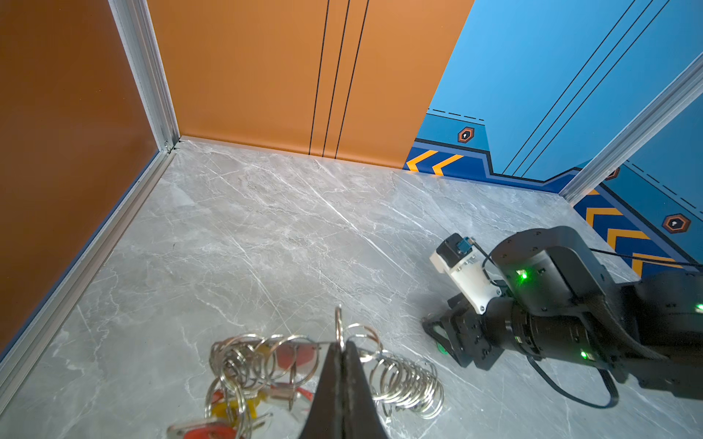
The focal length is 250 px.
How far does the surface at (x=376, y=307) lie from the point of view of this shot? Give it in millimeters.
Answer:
~399 millimeters
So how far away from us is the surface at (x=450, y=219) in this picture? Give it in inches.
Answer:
~23.3 inches
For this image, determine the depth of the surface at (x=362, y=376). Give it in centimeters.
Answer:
~7.4 centimeters
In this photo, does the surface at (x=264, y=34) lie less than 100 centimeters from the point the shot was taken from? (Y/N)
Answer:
Y
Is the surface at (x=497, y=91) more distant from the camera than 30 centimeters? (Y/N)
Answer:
Y
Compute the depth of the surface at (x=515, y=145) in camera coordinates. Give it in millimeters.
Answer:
~703 millimeters
